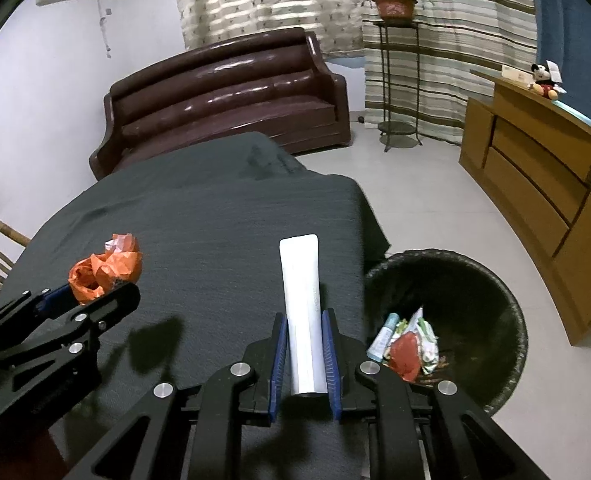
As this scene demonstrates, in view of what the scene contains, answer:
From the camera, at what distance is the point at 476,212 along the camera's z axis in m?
1.053

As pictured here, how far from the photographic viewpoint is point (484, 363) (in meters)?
0.223

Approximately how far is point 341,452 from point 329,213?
19.5 centimetres

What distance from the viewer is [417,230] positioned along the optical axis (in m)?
1.032

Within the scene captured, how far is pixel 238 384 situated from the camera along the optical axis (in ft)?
0.219

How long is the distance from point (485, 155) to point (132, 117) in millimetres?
2554

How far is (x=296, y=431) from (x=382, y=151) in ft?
5.904

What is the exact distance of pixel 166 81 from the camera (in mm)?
1597

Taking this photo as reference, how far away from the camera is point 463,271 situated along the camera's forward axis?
0.951 ft

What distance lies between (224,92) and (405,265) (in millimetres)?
1999

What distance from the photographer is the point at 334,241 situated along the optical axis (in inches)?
8.21

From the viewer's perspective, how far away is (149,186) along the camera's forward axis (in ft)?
1.356

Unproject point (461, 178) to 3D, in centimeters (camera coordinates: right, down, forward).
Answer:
(100.4, -39.6, 127.8)

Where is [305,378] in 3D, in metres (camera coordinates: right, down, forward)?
(0.004, 0.063, 0.104)

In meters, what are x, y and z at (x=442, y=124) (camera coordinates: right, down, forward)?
(1.114, -0.915, 1.573)

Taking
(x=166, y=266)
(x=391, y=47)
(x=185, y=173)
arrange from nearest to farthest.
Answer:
(x=166, y=266), (x=185, y=173), (x=391, y=47)

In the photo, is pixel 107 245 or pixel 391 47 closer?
pixel 107 245

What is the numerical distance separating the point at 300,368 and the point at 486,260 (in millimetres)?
1074

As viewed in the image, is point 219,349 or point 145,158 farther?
point 145,158

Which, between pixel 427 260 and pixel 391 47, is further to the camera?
pixel 391 47

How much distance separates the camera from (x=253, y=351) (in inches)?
3.47

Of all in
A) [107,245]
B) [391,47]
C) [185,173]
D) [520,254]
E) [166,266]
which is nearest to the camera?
[107,245]
